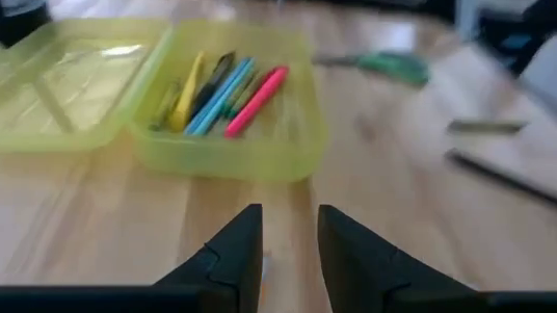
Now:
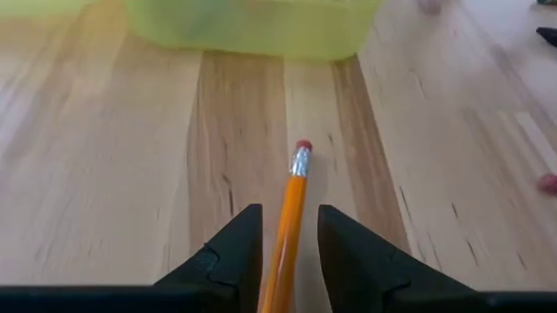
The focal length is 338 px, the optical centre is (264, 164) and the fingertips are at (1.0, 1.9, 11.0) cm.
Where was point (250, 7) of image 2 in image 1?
[226, 151]
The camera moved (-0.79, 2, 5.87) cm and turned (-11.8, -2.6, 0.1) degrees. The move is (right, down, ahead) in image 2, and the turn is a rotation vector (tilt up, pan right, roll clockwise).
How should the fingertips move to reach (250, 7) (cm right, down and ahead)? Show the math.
In image 1: (226, 151)
Lens distortion: small
With the camera's turn undone = (226, 151) rotated by (11.8, 2.6, -0.1) degrees = (241, 80)
Parallax in y = 80 - 7 = 73 px
Pixels from centre = 80 - 164 = -84 px
Depth = (focal length × move down - pixels from centre × move ahead) / parallax = (338 × 2 - (-84) × 5.87) / 73 = (676 - (-493.08)) / 73 = 1169.08 / 73 = 16.0 cm
Right of the camera = (x - centre x) × depth / focal length = (250 - 264) × 16.0 / 338 = -0.7 cm
Down from the camera = (y - centre y) × depth / focal length = (7 - 164) × 16.0 / 338 = -7.4 cm
Offset = (right, down, depth) - fingertips = (-0.7, -7.4, 16.0) - (1.0, 1.9, 11.0) = (-1.7, -9.3, 5.0) cm
If I closed now, would that point be between the fingertips? no
